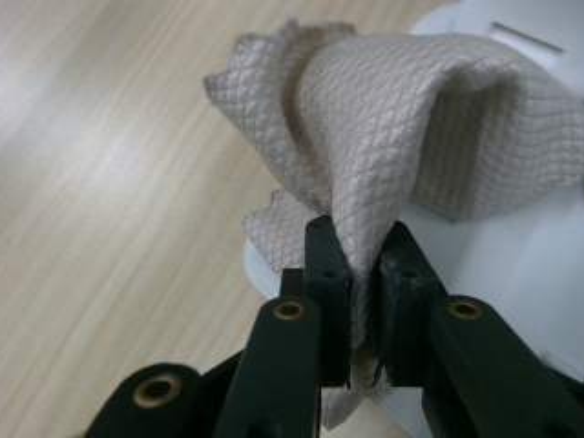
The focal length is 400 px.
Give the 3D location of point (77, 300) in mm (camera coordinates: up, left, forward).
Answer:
(-35, 92, 176)

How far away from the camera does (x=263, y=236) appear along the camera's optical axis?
12.1 centimetres

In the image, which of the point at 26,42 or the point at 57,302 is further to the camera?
the point at 26,42

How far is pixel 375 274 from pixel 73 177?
0.571 feet

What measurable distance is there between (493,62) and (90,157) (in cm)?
18.7

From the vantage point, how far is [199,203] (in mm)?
169

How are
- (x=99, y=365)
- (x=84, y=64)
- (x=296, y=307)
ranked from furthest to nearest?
(x=84, y=64)
(x=99, y=365)
(x=296, y=307)

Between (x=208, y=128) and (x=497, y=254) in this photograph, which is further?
(x=208, y=128)

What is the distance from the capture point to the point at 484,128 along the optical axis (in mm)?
86

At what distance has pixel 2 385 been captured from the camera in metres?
0.176

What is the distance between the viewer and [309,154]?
0.098m

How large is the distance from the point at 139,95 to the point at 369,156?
165 millimetres

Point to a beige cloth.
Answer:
(409, 128)

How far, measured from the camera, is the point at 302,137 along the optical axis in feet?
0.322

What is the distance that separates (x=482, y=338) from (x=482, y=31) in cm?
8.6

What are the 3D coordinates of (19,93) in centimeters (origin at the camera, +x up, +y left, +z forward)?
(7.2, 15.6, 23.8)

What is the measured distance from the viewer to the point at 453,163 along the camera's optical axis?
0.095 metres

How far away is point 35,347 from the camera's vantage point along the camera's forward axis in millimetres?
176
